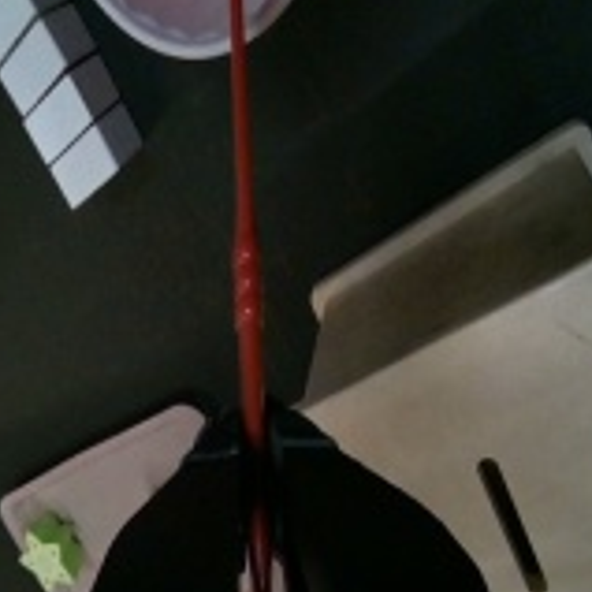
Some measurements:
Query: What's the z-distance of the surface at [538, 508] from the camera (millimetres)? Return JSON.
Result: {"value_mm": 244}
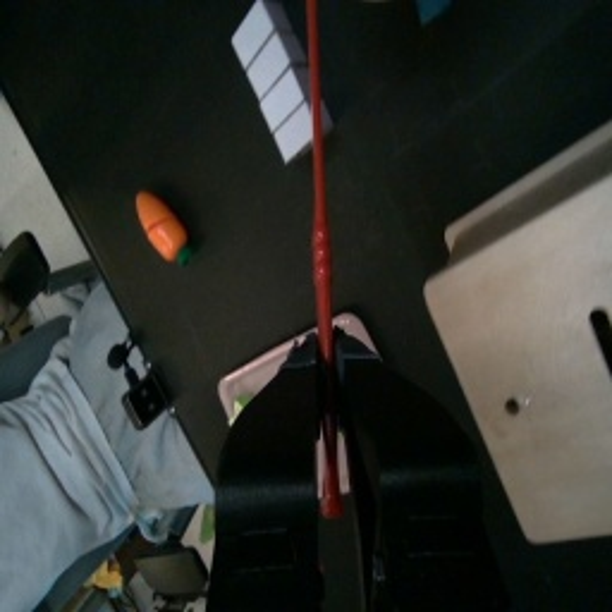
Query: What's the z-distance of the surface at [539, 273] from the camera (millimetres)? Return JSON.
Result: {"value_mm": 196}
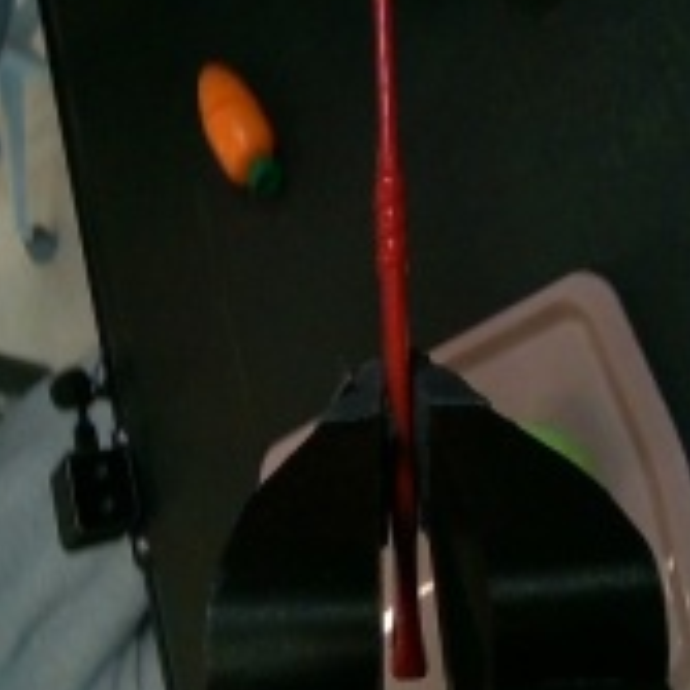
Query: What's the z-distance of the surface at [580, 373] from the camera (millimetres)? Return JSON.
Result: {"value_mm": 302}
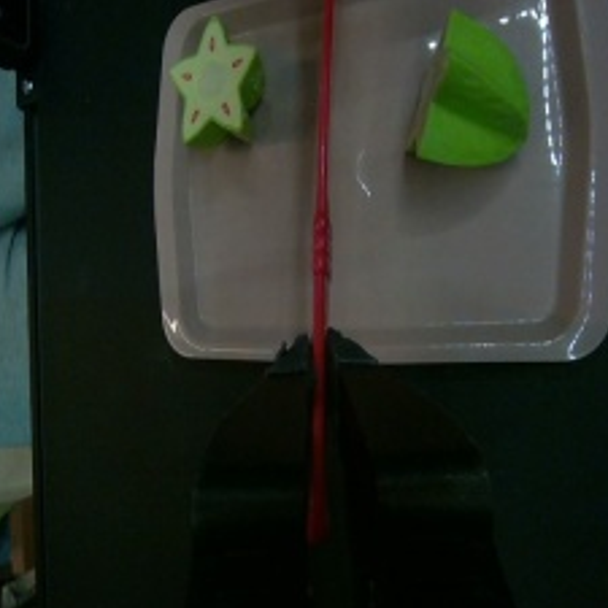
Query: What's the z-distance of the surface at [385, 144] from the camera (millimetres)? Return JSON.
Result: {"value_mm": 218}
